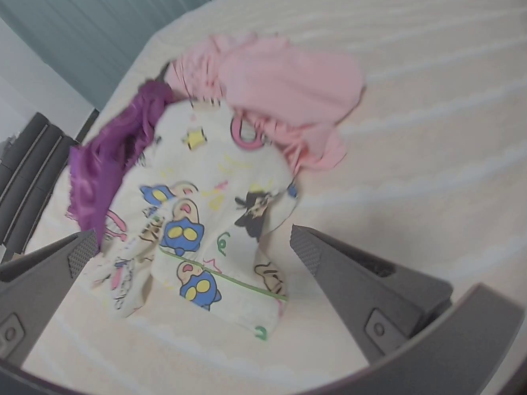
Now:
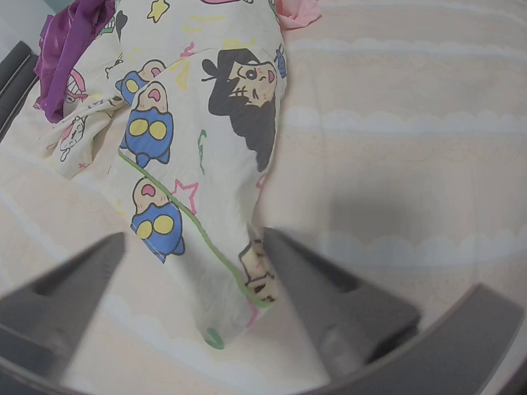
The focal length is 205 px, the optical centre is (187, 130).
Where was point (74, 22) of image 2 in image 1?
[103, 164]
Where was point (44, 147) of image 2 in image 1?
[91, 281]
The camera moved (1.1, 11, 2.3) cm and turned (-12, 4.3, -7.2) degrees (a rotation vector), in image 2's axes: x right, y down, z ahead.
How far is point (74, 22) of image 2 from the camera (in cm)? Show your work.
Same point in image 1: (103, 164)
Lens distortion: too large to triangulate
Depth ≈ 21.7 cm
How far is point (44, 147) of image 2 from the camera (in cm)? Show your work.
Same point in image 1: (91, 281)
Lens distortion: too large to triangulate
Depth ≈ 22.0 cm
